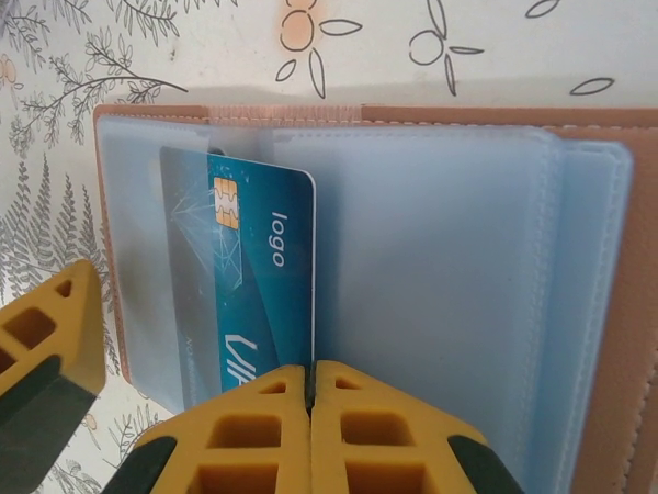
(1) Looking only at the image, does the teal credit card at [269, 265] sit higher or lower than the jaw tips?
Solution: Higher.
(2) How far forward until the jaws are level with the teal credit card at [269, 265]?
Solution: 1.7 centimeters.
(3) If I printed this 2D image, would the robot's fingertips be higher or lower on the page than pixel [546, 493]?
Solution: Higher.
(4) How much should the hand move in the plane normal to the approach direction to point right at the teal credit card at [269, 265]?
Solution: 1.0 centimeters left, then 2.1 centimeters up.
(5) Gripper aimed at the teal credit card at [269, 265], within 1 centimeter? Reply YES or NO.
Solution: NO.
